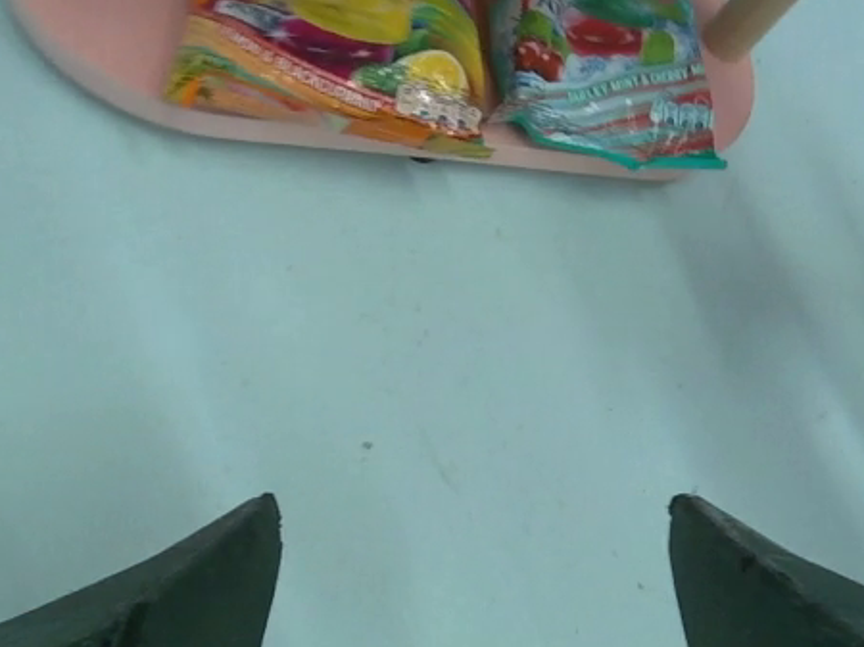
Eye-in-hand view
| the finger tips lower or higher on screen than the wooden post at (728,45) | lower |
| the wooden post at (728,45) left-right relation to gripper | right |
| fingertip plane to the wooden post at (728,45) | 0.357m |
